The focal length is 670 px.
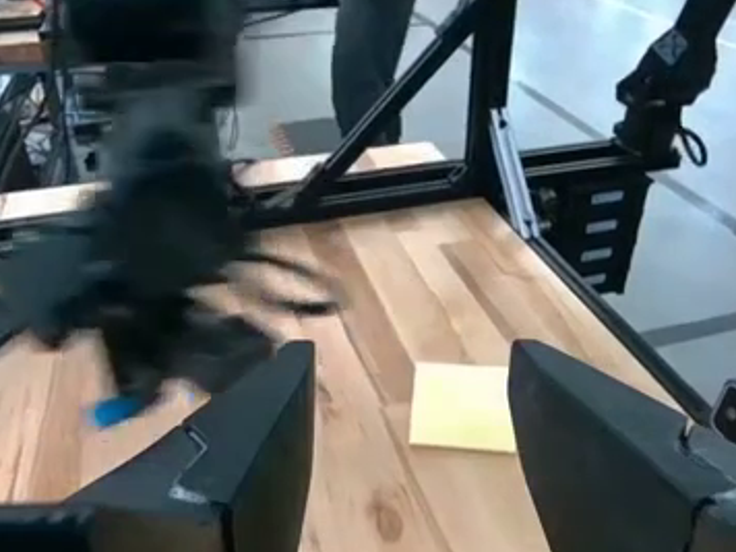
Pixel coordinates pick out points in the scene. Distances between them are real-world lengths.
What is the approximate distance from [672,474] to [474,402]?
47.7cm

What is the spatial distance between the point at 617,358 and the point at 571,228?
0.336 meters

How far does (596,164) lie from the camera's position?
851mm

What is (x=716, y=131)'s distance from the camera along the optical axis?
3.323 m

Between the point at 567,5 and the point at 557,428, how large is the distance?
5366 mm

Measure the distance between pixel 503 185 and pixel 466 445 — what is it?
37.6cm

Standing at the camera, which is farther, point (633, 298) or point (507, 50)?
point (633, 298)

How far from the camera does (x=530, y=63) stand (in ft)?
12.395

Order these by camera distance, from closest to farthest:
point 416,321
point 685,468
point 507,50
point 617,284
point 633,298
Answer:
point 685,468, point 416,321, point 507,50, point 617,284, point 633,298

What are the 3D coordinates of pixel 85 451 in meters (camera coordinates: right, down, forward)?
(-0.208, 0.129, 0.493)

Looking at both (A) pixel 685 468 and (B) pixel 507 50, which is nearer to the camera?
(A) pixel 685 468

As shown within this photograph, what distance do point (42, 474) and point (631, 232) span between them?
29.86 inches

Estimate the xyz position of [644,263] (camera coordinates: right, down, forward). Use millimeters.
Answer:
(958, -44, 2325)

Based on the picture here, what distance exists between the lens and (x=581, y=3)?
16.078 ft

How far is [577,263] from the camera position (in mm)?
910

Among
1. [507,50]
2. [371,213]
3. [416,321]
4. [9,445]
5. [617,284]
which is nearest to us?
[9,445]

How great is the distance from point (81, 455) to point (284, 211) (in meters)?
0.365

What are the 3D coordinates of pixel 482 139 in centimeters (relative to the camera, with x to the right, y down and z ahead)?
(13.5, -16.1, 78.4)

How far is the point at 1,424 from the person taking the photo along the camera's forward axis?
514mm

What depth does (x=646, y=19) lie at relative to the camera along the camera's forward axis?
4.518 meters

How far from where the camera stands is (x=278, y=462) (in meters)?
0.076

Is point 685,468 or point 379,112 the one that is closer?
point 685,468

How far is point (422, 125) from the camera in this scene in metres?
2.832
